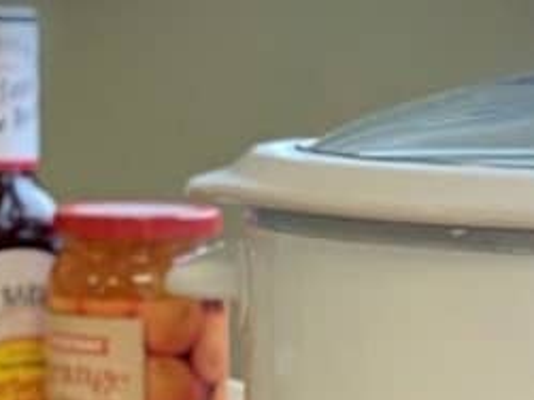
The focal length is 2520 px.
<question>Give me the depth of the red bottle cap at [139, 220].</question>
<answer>1059mm</answer>
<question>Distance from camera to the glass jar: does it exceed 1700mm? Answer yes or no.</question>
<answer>no</answer>
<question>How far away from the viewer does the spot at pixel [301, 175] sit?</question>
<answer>929mm</answer>
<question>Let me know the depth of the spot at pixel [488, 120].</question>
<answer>946mm</answer>
